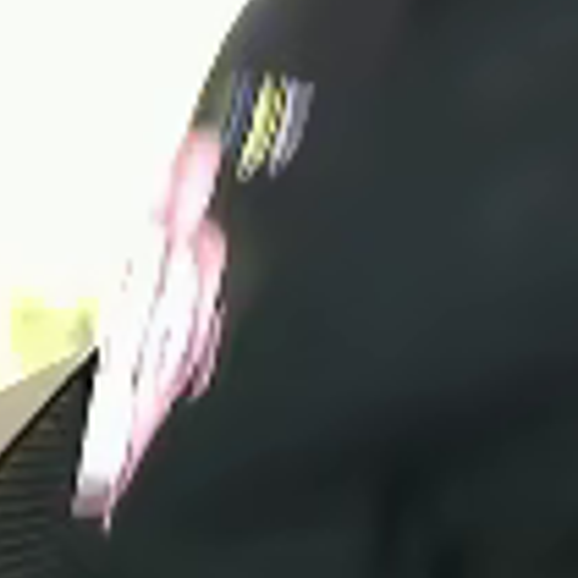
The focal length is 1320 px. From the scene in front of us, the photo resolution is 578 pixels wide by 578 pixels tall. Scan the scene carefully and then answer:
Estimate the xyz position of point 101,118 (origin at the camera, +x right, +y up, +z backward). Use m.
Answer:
(-0.063, 0.058, -0.445)

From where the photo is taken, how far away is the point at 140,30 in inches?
17.66

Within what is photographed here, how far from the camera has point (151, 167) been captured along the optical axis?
17.41 inches

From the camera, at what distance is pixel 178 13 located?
0.449 m

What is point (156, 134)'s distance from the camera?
444 mm

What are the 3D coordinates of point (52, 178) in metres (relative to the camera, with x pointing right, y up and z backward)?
(-0.079, 0.037, -0.443)

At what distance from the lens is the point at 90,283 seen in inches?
17.27

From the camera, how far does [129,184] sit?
1.450ft

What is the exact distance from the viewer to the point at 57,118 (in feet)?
1.461

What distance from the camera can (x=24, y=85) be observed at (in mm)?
447

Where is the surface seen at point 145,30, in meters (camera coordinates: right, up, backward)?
(-0.049, 0.088, -0.449)

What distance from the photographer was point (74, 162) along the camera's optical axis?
0.443 metres
